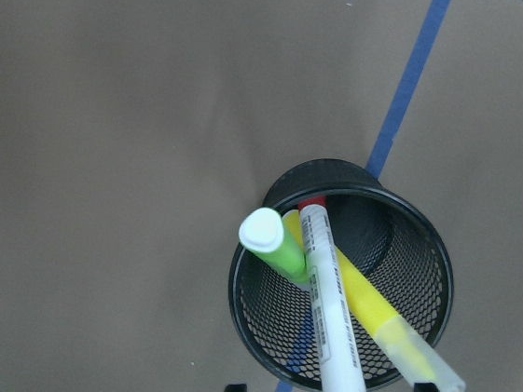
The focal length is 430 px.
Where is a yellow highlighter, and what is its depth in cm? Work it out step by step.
Position in the image: (413, 357)
Edge pixels: (376, 342), (402, 317)
Apparent span = sqrt((402 - 376)^2 + (342 - 317)^2) = 36 px
True span ≈ 1.4 cm
Distance = focal length * true span / apparent span = 430 * 1.4 / 36 = 16.7 cm
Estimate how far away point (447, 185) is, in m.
0.262
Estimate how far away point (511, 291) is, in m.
0.273
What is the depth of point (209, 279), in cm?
27.3
